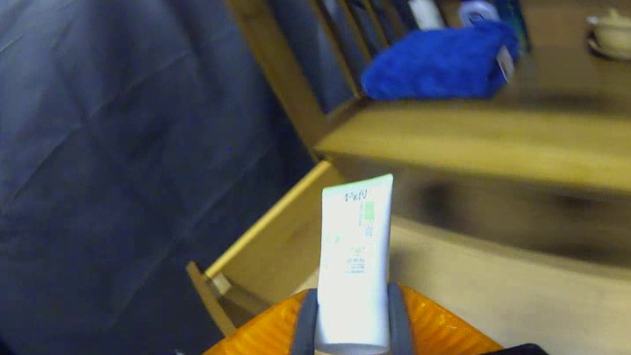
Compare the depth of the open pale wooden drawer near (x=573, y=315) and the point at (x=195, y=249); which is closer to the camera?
the open pale wooden drawer near (x=573, y=315)
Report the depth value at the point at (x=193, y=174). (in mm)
606 mm
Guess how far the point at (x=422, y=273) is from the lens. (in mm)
226 mm
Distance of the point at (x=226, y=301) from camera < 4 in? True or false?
false
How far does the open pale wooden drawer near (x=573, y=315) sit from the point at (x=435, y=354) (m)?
0.158 m
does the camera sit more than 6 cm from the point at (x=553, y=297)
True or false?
true
